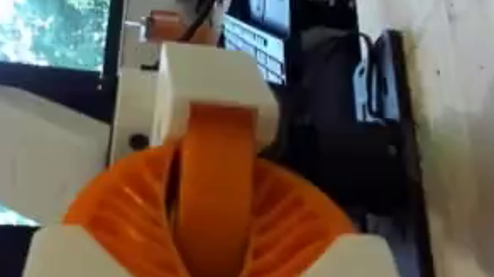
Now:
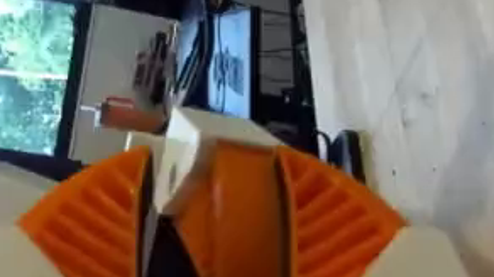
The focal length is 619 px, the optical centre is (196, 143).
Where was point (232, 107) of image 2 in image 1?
[274, 13]
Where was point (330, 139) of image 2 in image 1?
[372, 41]
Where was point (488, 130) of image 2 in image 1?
out of view
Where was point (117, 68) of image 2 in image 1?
out of view
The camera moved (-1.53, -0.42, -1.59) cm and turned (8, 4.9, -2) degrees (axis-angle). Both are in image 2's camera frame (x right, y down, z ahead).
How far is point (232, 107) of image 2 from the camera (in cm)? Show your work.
Same point in image 1: (274, 13)
Lens distortion: small
Corrected for the turn = (274, 13) rotated by (-8, -4.9, 2) degrees = (223, 104)
Parallax in x = 223 - 232 = -9 px, too small to triangulate
Depth: about 82.0 cm
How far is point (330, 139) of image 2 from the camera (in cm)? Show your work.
Same point in image 1: (372, 41)
Lens distortion: small
Corrected for the turn = (372, 41) rotated by (-8, -4.9, 2) degrees = (316, 135)
Parallax in x = 316 - 330 = -14 px
Pixels from centre = 316 - 196 = 120 px
Depth = (focal length * move right - pixels from centre * move ahead) / parallax = (619 * (-1.53) - 120 * (-1.59)) / (-14) = (-947.07 - (-190.8)) / (-14) = -756.27 / (-14) = 54.0 cm
